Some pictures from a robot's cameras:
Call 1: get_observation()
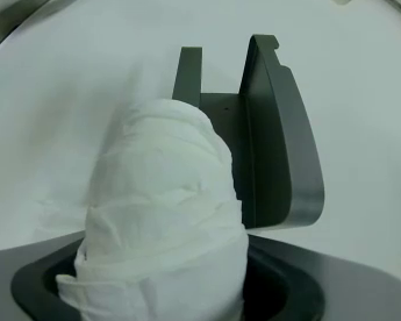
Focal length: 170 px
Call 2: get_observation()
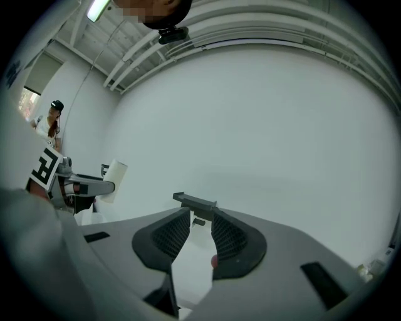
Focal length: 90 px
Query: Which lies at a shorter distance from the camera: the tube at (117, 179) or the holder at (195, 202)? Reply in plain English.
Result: Of the tube at (117, 179) and the holder at (195, 202), the shallower in depth is the tube.
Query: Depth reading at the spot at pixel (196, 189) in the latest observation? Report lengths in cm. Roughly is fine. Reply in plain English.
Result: The range from the camera to the spot at pixel (196, 189) in the latest observation is 43 centimeters.
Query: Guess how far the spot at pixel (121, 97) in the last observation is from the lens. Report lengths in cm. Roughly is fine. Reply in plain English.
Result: From the lens, the spot at pixel (121, 97) in the last observation is about 147 centimeters away.
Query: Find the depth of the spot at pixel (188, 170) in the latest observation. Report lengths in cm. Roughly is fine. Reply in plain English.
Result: Along the camera's viewing axis, the spot at pixel (188, 170) in the latest observation is 46 centimeters out.
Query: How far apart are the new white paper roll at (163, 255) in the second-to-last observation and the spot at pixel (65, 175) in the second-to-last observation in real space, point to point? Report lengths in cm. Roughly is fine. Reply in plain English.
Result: A string stretched from the new white paper roll at (163, 255) in the second-to-last observation to the spot at pixel (65, 175) in the second-to-last observation would measure 19 centimeters.
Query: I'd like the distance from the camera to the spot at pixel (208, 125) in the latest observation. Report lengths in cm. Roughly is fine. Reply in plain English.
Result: By my estimate, the spot at pixel (208, 125) in the latest observation is 48 centimeters from the camera.
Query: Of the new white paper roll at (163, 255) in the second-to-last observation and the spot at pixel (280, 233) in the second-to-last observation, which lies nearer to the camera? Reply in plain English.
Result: In the depth comparison of the new white paper roll at (163, 255) in the second-to-last observation and the spot at pixel (280, 233) in the second-to-last observation, the closer one is the new white paper roll at (163, 255) in the second-to-last observation.
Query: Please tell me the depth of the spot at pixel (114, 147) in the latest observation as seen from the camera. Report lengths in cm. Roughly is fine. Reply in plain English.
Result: The distance from the camera to the spot at pixel (114, 147) in the latest observation comes out to 92 centimeters.
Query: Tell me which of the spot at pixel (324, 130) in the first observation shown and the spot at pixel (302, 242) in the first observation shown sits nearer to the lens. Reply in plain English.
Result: In the comparison between the spot at pixel (324, 130) in the first observation shown and the spot at pixel (302, 242) in the first observation shown, the closer to the camera is the spot at pixel (302, 242) in the first observation shown.
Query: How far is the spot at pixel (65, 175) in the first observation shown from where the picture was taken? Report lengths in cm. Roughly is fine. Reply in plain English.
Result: The z-distance from the camera to the spot at pixel (65, 175) in the first observation shown is 18 centimeters.
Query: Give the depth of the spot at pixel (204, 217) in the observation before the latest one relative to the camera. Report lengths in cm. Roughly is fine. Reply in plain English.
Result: The spot at pixel (204, 217) in the observation before the latest one lies at roughly 7 centimeters from the camera.
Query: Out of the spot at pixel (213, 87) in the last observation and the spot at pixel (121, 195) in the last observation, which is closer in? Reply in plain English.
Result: Comparing how far the spot at pixel (213, 87) in the last observation and the spot at pixel (121, 195) in the last observation are from the camera, the nearer is the spot at pixel (213, 87) in the last observation.
